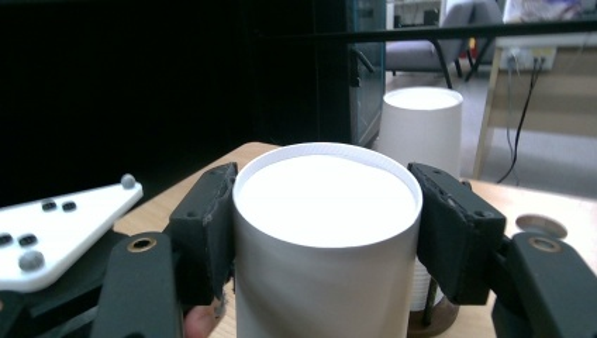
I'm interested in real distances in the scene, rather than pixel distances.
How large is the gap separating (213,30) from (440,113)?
1401 mm

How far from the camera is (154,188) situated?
1.261 m

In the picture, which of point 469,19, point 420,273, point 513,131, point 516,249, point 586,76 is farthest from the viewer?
point 469,19

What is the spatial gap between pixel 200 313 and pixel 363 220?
107mm

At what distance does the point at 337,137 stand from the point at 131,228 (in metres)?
1.255

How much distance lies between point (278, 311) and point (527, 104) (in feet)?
5.000

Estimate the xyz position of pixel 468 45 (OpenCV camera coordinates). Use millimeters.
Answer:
(1891, -1364, 3366)

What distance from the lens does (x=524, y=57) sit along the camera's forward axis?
3.883 feet

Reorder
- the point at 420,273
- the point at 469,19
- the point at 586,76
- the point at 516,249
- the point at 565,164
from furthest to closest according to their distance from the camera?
the point at 469,19, the point at 565,164, the point at 586,76, the point at 420,273, the point at 516,249

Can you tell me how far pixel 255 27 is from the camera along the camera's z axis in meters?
1.427

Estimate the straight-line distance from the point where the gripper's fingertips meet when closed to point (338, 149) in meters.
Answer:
0.016

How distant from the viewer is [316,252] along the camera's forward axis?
0.068 meters

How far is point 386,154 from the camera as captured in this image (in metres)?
0.230

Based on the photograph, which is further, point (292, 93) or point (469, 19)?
point (469, 19)

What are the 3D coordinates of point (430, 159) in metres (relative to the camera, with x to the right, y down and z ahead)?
(0.093, -0.006, 0.214)

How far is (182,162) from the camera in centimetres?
136.2

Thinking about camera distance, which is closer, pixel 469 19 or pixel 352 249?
pixel 352 249

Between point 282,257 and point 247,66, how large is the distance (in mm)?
1526

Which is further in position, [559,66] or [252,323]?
[559,66]

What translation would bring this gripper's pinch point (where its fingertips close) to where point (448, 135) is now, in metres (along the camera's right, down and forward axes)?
(0.094, -0.029, 0.096)

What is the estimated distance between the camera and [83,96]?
0.988 meters

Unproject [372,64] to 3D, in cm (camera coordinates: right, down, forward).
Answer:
(43.3, -60.6, 176.6)

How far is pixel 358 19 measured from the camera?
1470 millimetres

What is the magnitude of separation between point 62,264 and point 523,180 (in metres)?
1.910

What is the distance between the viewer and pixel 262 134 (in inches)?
65.31

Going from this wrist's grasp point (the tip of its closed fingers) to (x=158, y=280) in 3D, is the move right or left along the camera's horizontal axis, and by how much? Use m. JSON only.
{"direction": "left", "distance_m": 0.034}

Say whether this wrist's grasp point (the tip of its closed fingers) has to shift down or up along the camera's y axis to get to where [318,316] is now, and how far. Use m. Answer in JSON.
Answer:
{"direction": "down", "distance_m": 0.029}
